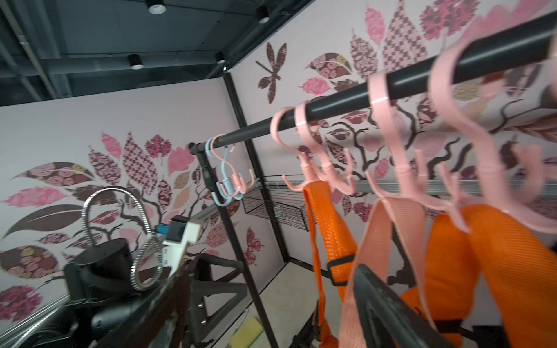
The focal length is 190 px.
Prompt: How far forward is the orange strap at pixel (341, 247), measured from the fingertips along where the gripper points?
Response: 10.1 cm

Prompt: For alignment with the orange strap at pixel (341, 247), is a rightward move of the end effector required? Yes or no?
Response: yes

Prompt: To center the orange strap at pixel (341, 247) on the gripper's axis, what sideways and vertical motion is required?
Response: right by 7.9 cm / down by 9.0 cm

